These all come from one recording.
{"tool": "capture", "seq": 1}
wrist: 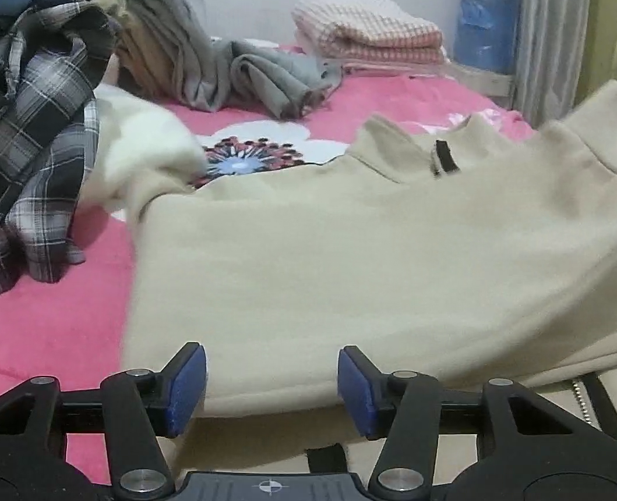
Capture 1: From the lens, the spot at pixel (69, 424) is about 84 mm away.
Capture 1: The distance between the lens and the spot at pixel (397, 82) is 668 mm.
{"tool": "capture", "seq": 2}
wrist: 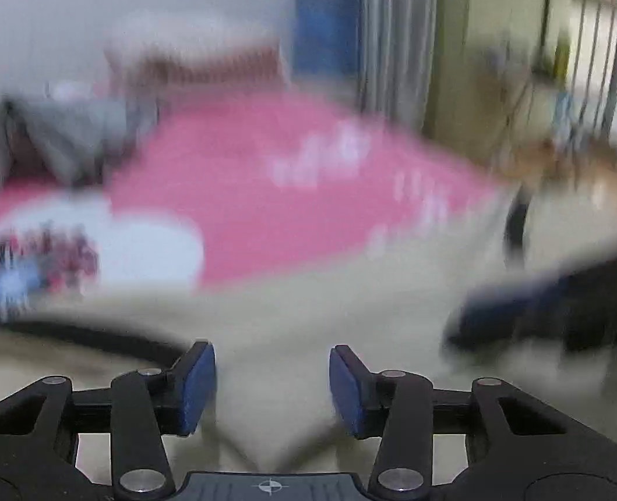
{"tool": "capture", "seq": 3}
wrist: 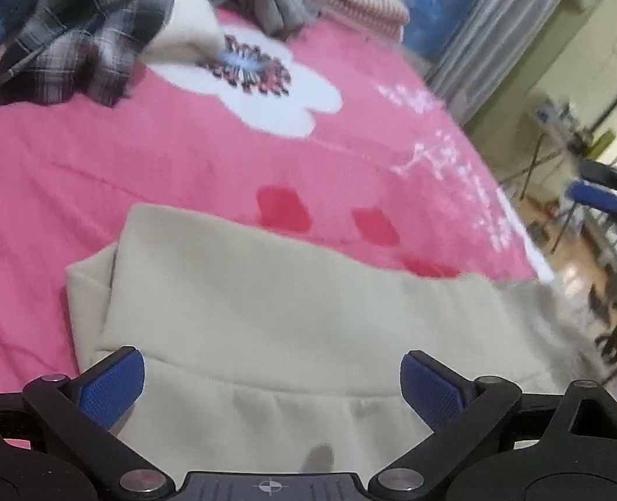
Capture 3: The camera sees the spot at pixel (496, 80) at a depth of 1685 mm.
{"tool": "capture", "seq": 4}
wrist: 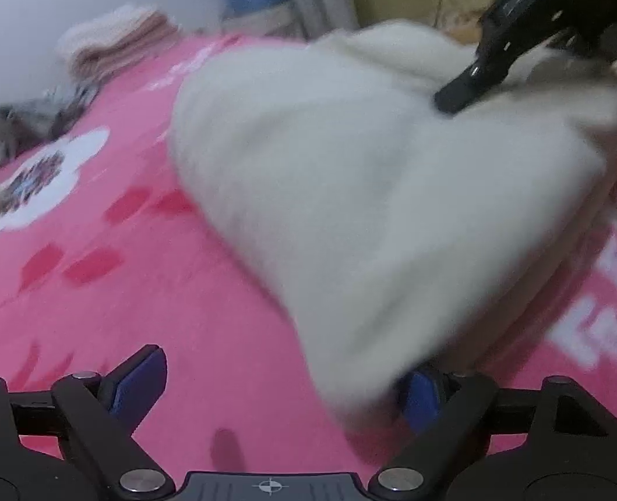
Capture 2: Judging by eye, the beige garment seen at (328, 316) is 199 mm from the camera.
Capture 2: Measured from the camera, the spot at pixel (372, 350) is 190 mm away.
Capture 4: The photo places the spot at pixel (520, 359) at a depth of 170 mm.
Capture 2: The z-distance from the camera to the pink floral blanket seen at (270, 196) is 338 mm.
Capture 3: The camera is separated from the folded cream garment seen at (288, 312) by 230 mm.
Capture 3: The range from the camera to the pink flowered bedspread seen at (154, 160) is 285 mm.
